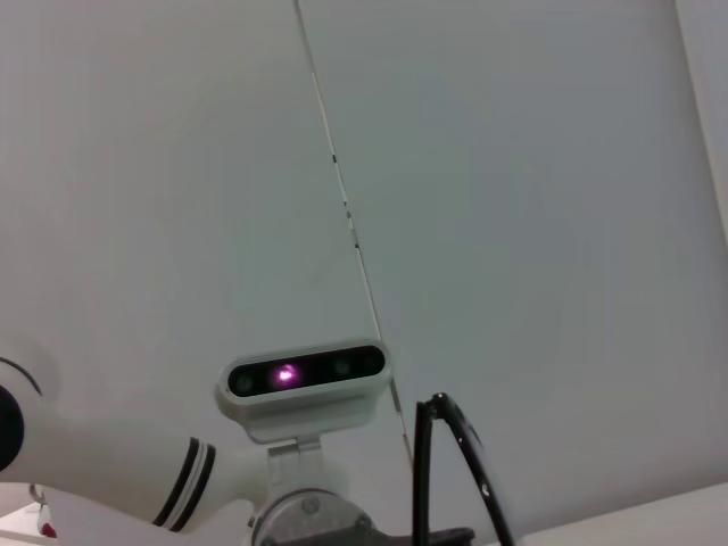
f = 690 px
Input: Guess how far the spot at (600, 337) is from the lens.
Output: 31.7 inches.
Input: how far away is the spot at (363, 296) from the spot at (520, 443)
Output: 10.0 inches.
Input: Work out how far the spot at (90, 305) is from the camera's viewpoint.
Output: 29.7 inches.
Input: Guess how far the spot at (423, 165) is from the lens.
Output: 30.3 inches.
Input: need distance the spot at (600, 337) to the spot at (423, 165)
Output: 11.3 inches.
